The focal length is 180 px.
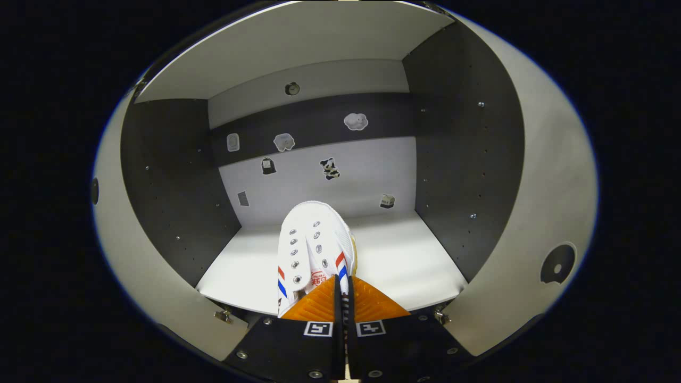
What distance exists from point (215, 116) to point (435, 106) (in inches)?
19.47

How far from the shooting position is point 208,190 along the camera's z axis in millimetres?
321

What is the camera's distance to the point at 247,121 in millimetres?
315

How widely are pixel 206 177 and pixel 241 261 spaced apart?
9.59 inches

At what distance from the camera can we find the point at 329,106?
31.2cm

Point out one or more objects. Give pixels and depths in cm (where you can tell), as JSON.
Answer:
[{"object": "white shoe", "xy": [313, 247], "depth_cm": 15.4}, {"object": "cabinet", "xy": [170, 175]}]

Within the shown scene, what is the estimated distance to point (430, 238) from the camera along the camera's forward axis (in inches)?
12.18

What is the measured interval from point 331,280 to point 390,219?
31.7 centimetres

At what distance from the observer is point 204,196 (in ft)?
0.990

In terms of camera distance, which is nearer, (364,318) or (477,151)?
(364,318)

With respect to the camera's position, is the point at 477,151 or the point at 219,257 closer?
the point at 477,151

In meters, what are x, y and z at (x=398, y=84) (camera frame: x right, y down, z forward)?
(0.128, -0.286, 0.285)

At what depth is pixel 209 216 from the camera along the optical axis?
0.313m

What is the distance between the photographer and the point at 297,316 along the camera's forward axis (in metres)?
0.073

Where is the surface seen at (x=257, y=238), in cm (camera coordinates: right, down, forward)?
(-21.6, 12.5, 38.5)

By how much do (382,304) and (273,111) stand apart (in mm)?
409

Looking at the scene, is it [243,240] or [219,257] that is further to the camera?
[243,240]

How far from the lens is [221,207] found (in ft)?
1.190
